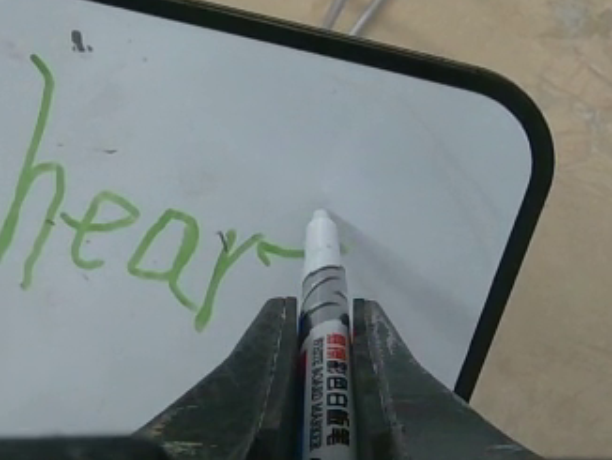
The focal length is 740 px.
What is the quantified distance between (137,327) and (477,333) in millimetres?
98

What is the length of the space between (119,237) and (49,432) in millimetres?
74

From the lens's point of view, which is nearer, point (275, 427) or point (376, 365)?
point (275, 427)

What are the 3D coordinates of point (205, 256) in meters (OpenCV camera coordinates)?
(-0.028, 0.007, 0.206)

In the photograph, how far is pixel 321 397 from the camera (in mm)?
113

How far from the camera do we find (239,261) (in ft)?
0.677

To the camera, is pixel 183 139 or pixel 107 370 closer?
pixel 183 139

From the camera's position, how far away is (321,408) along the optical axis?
0.360 feet

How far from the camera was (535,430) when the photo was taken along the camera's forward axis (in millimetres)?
343

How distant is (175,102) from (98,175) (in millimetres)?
30

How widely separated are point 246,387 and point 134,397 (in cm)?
14.0

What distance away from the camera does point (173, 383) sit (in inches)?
8.83

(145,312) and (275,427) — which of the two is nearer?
(275,427)

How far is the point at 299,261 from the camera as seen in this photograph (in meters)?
0.205

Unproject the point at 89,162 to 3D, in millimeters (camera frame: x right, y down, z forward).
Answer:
(-57, -18, 198)

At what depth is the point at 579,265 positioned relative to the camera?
14.30 inches

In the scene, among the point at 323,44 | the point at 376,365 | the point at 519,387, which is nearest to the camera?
the point at 376,365

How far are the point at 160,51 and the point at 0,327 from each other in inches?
3.89

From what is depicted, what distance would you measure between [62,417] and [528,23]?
0.312 meters

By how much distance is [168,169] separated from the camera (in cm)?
19.7

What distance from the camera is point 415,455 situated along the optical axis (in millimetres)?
75

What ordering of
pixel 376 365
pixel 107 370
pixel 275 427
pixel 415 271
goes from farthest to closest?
pixel 107 370, pixel 415 271, pixel 376 365, pixel 275 427

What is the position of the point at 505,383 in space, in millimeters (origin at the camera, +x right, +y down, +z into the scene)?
(96, 74, 349)
